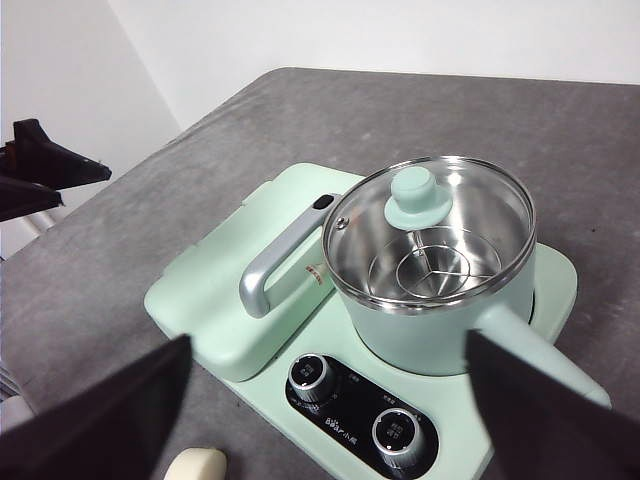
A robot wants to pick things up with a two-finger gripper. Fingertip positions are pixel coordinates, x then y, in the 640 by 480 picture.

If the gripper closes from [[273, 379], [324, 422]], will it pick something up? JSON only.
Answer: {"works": false, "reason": "slips"}

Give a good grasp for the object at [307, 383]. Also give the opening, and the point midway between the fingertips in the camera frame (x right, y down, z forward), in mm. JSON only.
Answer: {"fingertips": [[298, 352], [337, 411]], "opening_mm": 67, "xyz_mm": [-9, 114, 363]}

